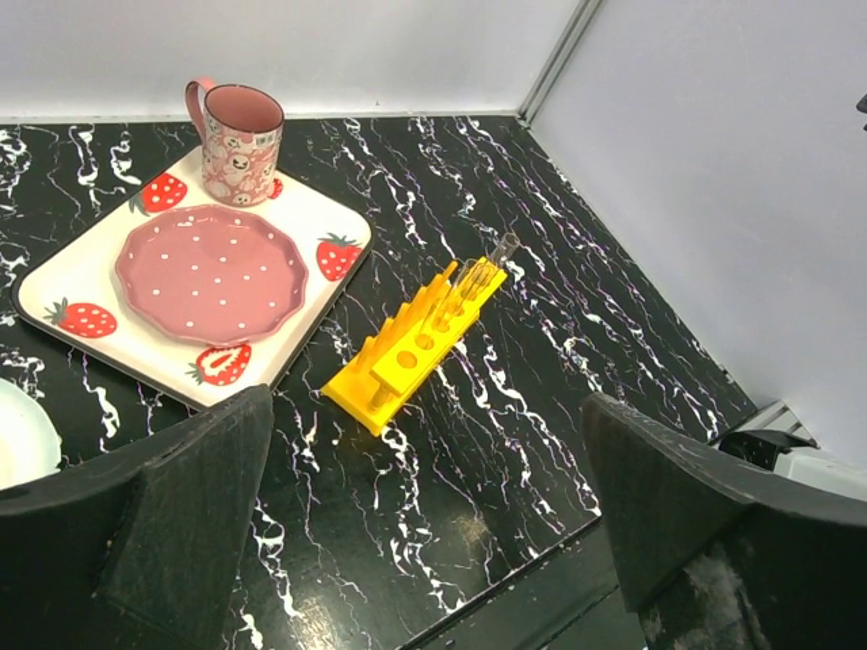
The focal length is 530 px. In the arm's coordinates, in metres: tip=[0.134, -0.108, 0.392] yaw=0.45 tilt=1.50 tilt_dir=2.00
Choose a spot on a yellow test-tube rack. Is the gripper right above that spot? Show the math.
Yellow test-tube rack: at (396, 359)
Going straight down, the gripper lands at: (269, 605)
Gap right in the image ≈ 0.075 m
Gap up in the image ≈ 0.217 m
Image right, in the arm's axes = (cos(yaw), sin(yaw)) = (cos(0.45), sin(0.45)) = (0.900, 0.435)
Image up, in the arm's axes = (-sin(yaw), cos(yaw)) = (-0.435, 0.900)
Move = gap right × image right + gap up × image up = 0.075 × (0.900, 0.435) + 0.217 × (-0.435, 0.900) = (-0.027, 0.228) m
Target = tip + move = (0.134, -0.108) + (-0.027, 0.228) = (0.107, 0.120) m
Length of the move = √((-0.027)² + 0.228²) = 0.230 m
Lined up (within 0.02 m)? 0.230 ≥ 0.02, so no
